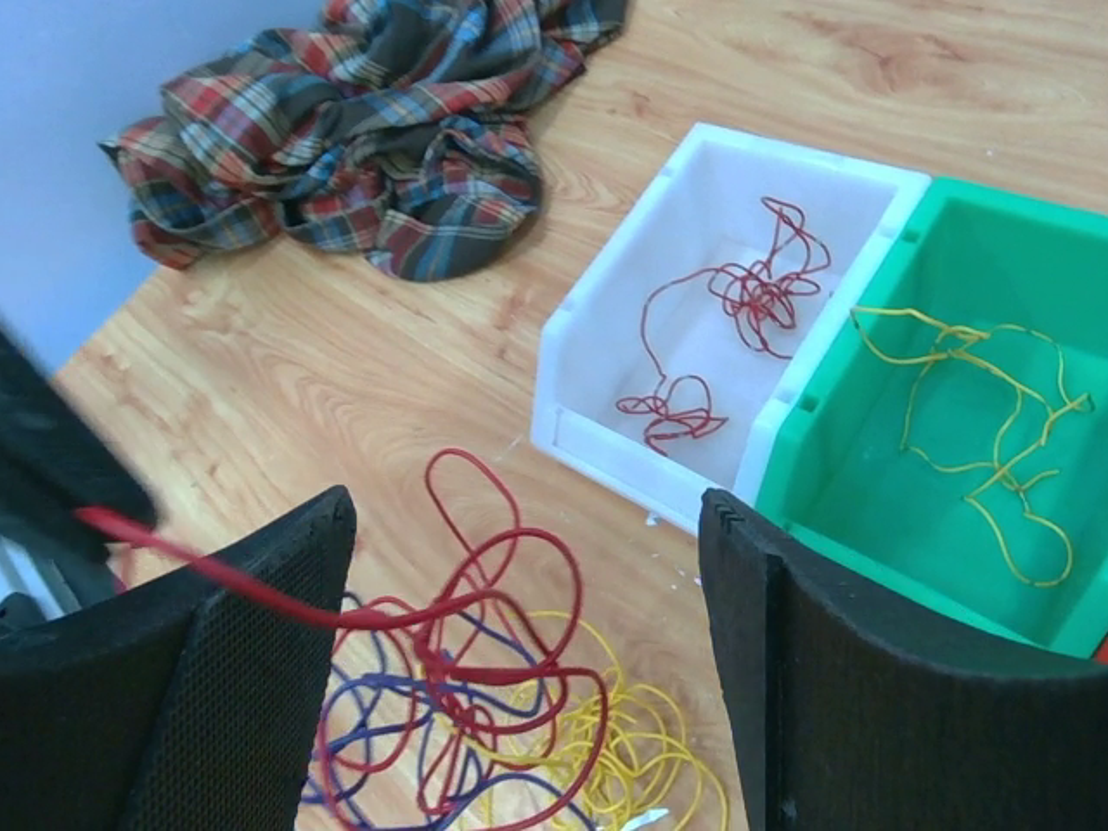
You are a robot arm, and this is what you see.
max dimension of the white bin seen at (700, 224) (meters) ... 0.185
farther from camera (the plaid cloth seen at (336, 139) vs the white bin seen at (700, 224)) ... plaid cloth
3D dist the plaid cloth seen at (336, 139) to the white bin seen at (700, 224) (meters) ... 0.260
